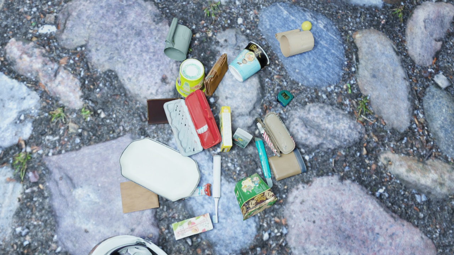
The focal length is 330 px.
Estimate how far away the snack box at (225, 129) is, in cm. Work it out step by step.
Edge pixels: (224, 106), (226, 152)
Actual span parallel to the image plane ≈ 15.7 cm
Span in pixels = √((226 − 224)² + (152 − 106)²) = 46 px
Depth = focal length × actual span / span in pixels = 330 × 15.7 / 46 = 112.6 cm
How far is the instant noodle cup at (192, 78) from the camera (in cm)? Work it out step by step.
Edge pixels: (186, 59), (186, 97)
Actual span parallel to the image plane ≈ 13.1 cm
Span in pixels = 97 − 59 = 38 px
Depth = focal length × actual span / span in pixels = 330 × 13.1 / 38 = 113.8 cm
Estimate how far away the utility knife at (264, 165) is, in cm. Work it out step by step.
Edge pixels: (257, 137), (271, 187)
Actual span parallel to the image plane ≈ 18.0 cm
Span in pixels = √((271 − 257)² + (187 − 137)²) = 52 px
Depth = focal length × actual span / span in pixels = 330 × 18.0 / 52 = 114.2 cm
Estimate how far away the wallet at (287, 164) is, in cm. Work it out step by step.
Edge pixels: (271, 170), (303, 159)
Actual span parallel to the image plane ≈ 11.5 cm
Span in pixels = √((303 − 271)² + (170 − 159)²) = 34 px
Depth = focal length × actual span / span in pixels = 330 × 11.5 / 34 = 111.6 cm
